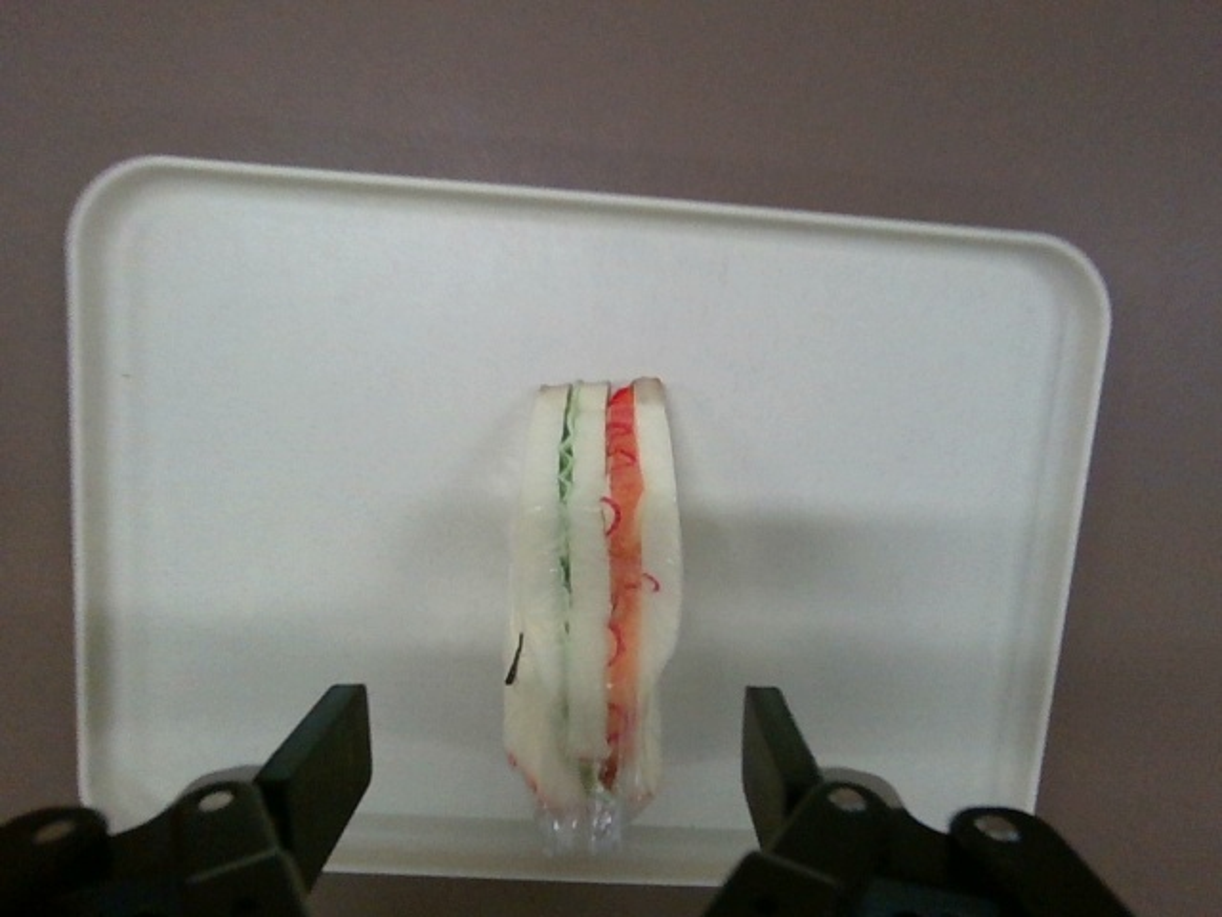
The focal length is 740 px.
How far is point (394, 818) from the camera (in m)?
0.297
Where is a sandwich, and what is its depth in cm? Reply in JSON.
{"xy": [589, 621], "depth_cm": 20.5}
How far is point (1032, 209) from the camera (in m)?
0.280
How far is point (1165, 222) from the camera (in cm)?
28.3
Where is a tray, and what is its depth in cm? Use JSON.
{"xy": [249, 381], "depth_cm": 27.3}
